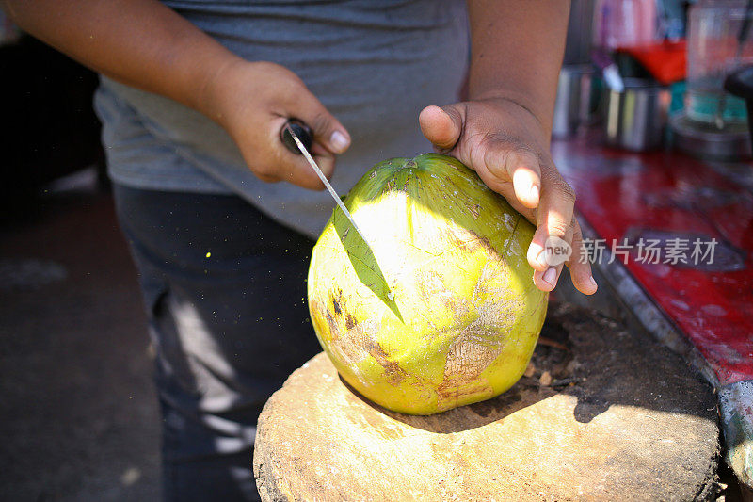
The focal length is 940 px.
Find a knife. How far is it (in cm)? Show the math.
Position in the image: (302, 147)
Edges: (286, 122), (369, 246)
Apparent size = √((369 − 286)² + (246 − 122)²) = 149 px
True size ≈ 12.0 cm
Distance = focal length × true size ÷ apparent size = 940 × 12.0 ÷ 149 = 75.7 cm
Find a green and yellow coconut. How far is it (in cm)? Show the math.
Position in the image: (426, 287)
Edges: (406, 159), (443, 410)
Apparent size = √((443 − 406)² + (410 − 159)²) = 254 px
True size ≈ 18.9 cm
Distance = focal length × true size ÷ apparent size = 940 × 18.9 ÷ 254 = 69.9 cm
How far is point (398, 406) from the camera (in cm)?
72.8
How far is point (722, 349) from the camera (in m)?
0.77
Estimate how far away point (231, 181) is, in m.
0.87
